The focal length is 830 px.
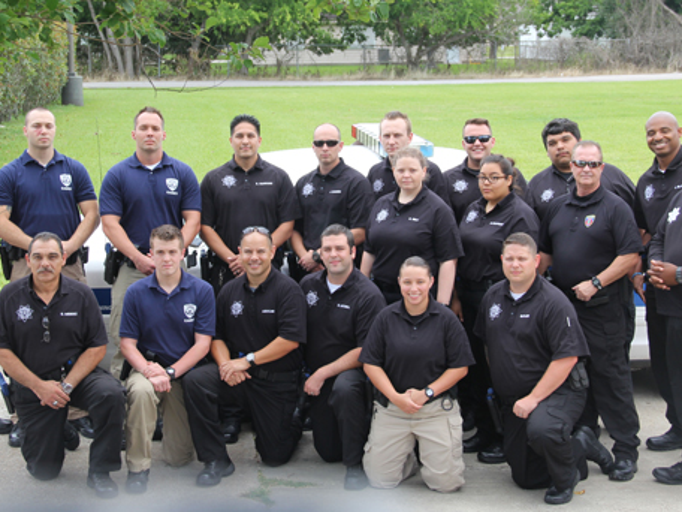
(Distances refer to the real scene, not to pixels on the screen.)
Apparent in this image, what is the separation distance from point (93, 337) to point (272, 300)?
1073 mm

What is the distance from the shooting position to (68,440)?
5.22 m

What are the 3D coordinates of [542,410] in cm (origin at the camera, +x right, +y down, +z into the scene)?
(109, 84, 455)

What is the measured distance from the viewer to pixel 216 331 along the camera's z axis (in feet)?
16.8

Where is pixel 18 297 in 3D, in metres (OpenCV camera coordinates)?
(-1.84, 0.24, 4.75)

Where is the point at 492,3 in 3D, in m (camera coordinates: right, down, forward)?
(8.57, -14.23, 47.25)

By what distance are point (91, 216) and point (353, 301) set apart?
183 centimetres

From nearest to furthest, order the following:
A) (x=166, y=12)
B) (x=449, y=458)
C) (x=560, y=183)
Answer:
1. (x=449, y=458)
2. (x=560, y=183)
3. (x=166, y=12)

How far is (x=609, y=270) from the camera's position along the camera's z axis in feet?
16.1

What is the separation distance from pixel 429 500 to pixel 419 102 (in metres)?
23.0

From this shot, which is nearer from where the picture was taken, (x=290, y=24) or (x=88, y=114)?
(x=88, y=114)

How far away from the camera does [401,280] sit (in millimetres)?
4716

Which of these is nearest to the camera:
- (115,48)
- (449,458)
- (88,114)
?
(449,458)

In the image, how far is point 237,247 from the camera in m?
5.71

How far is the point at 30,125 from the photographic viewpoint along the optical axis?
5.39 metres

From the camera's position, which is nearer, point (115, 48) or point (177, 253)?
point (177, 253)

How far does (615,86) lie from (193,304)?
30.0 m

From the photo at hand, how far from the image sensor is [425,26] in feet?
156

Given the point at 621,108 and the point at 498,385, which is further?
the point at 621,108

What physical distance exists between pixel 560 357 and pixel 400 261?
1.21 meters

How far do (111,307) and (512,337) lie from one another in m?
2.61

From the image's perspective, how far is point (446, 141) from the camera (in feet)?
55.4

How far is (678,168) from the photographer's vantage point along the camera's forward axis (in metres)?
5.32
